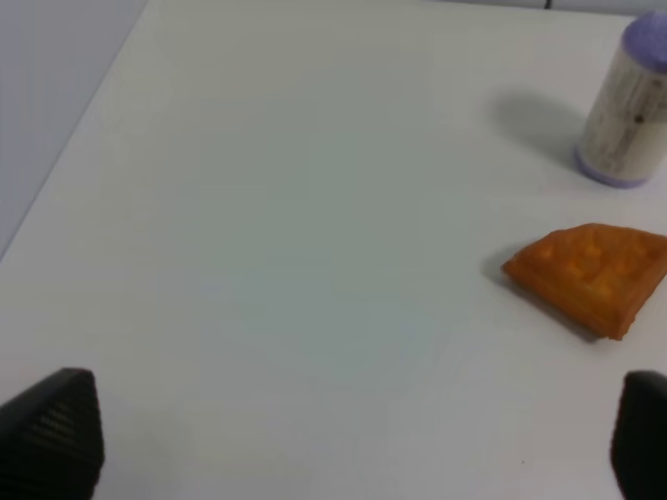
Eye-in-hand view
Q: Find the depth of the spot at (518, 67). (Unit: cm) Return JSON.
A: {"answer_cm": 59.3}
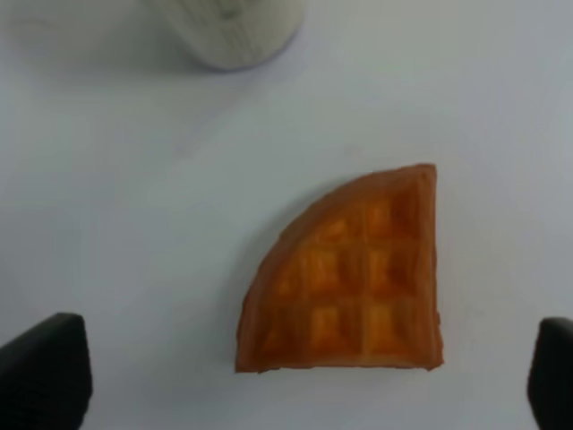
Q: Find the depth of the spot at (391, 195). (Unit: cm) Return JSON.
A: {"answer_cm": 20.3}
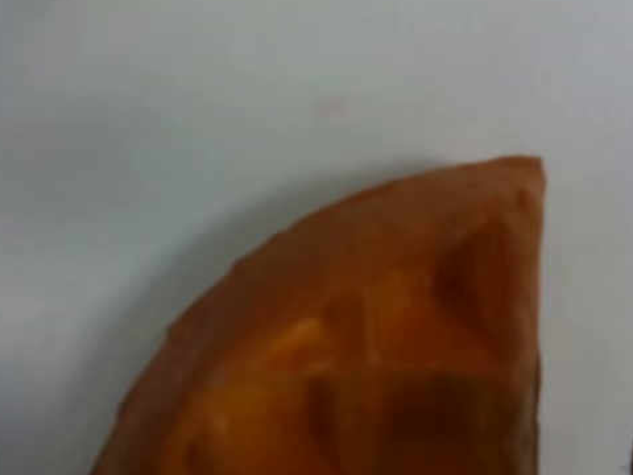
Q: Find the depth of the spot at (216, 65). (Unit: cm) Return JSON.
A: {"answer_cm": 13.4}
